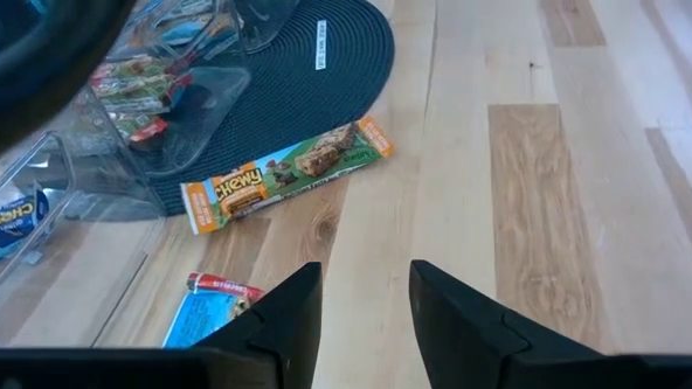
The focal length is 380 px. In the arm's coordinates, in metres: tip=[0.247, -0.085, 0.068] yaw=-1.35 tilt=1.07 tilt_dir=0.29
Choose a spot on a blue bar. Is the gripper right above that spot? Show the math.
Blue bar: at (207, 318)
Where the gripper would land: (378, 375)
Offset right in the picture ~ -0.081 m
Offset up in the picture ~ 0.025 m
Picture right, in the arm's axes = (cos(yaw), sin(yaw)) = (cos(-1.35), sin(-1.35)) = (0.219, -0.976)
Picture up, in the arm's axes = (-sin(yaw), cos(yaw)) = (0.976, 0.219)
Move = offset right * picture right + offset up * picture up = -0.081 * (0.219, -0.976) + 0.025 * (0.976, 0.219) = (0.007, 0.085) m
Goal = tip + move = (0.247, -0.085) + (0.007, 0.085) = (0.254, 0.000) m
Distance to move = sqrt(0.007**2 + 0.085**2) = 0.085 m
Lined up (within 0.02 m)? 0.085 >= 0.02, so no
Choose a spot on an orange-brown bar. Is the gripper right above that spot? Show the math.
Orange-brown bar: at (290, 175)
Where the gripper would land: (378, 375)
Offset right in the picture ~ -0.047 m
Offset up in the picture ~ 0.121 m
Picture right, in the arm's axes = (cos(yaw), sin(yaw)) = (cos(-1.35), sin(-1.35)) = (0.219, -0.976)
Picture up, in the arm's axes = (-sin(yaw), cos(yaw)) = (0.976, 0.219)
Move = offset right * picture right + offset up * picture up = -0.047 * (0.219, -0.976) + 0.121 * (0.976, 0.219) = (0.108, 0.072) m
Goal = tip + move = (0.247, -0.085) + (0.108, 0.072) = (0.355, -0.013) m
Distance to move = sqrt(0.108**2 + 0.072**2) = 0.130 m
Lined up (within 0.02 m)? 0.130 >= 0.02, so no
